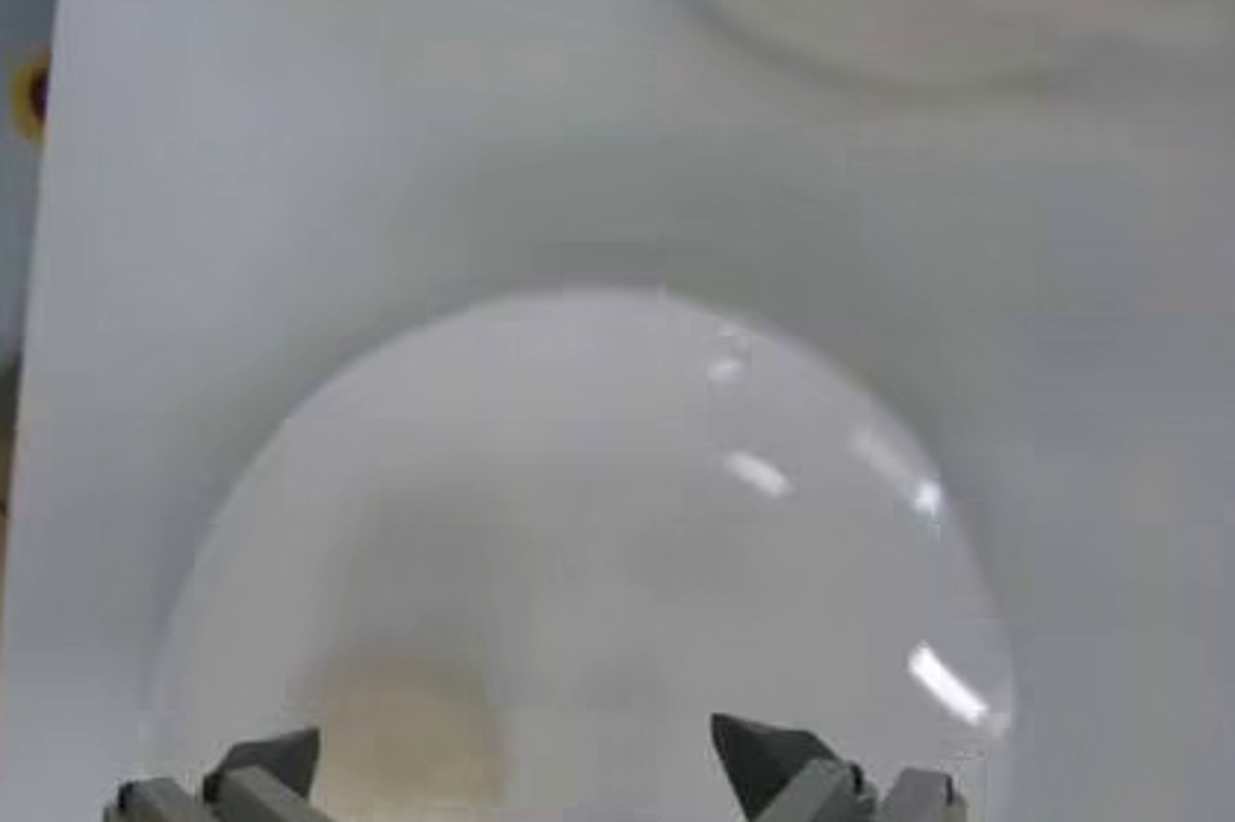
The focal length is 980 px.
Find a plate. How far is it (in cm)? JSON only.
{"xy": [588, 522], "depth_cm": 36.5}
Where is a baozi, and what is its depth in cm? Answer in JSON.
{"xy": [402, 738], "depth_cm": 35.6}
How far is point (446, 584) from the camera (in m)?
0.358
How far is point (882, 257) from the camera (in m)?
0.393
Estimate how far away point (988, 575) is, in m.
0.398
